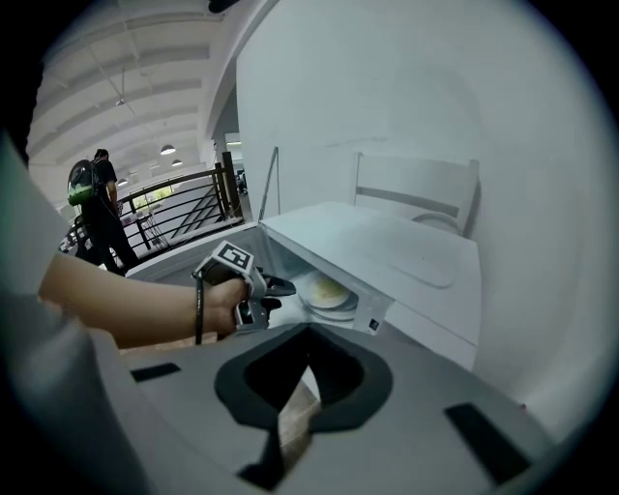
Can you tell if the spot at (213, 326) is closer to the camera than the plate seen at (327, 290)? (Y/N)
Y
The spot at (365, 129) closer than the spot at (223, 182)? (Y/N)
Y
So how far is the plate seen at (327, 290) from the spot at (328, 283)?
2.6 cm
